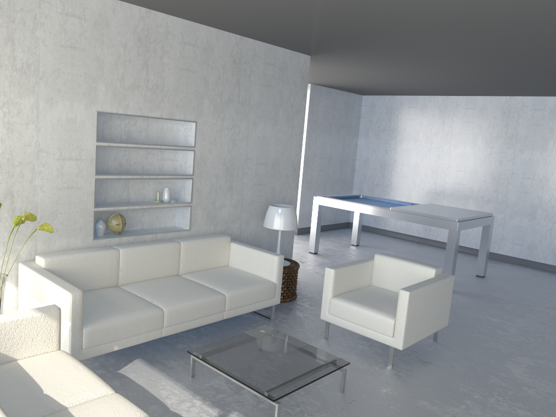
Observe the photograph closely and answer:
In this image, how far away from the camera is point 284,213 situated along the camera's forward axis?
472 centimetres

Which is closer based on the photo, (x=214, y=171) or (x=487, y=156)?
(x=214, y=171)

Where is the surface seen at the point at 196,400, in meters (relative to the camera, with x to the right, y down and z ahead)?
(-0.48, 1.15, 2.92)

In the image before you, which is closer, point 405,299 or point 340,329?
point 405,299

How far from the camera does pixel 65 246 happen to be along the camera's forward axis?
3.64 metres

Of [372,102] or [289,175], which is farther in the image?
[372,102]

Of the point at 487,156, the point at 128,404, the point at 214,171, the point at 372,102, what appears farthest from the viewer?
the point at 372,102

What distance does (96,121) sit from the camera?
3.66 metres

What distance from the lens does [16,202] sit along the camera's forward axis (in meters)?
3.34

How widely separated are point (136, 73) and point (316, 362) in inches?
101

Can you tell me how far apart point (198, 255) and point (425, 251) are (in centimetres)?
468

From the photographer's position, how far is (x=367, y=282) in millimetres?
4302

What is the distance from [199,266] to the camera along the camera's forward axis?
14.2 ft

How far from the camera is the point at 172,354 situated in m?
3.50

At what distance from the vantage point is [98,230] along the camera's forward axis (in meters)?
3.92

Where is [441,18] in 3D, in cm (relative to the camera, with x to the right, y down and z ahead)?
(113, -131, 339)

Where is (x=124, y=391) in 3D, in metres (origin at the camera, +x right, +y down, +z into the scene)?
(-0.93, 1.11, 2.96)

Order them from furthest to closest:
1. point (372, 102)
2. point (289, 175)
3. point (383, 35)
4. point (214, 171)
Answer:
1. point (372, 102)
2. point (289, 175)
3. point (214, 171)
4. point (383, 35)

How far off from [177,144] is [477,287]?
13.0ft

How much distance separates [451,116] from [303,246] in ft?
10.6

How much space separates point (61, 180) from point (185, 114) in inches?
47.6

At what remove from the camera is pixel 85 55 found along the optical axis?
11.6 feet

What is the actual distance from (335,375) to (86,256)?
196 centimetres
